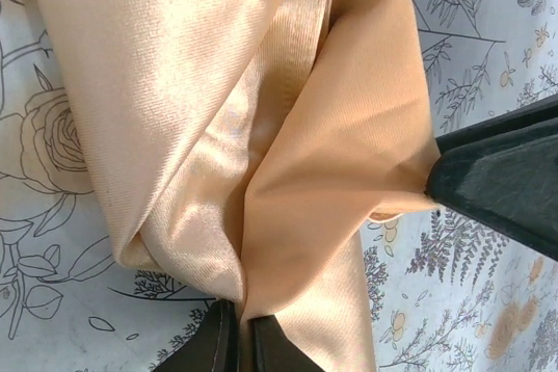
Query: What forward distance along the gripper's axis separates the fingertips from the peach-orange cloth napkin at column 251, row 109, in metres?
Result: 0.034 m forward.
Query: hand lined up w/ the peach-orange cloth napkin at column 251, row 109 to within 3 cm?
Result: no
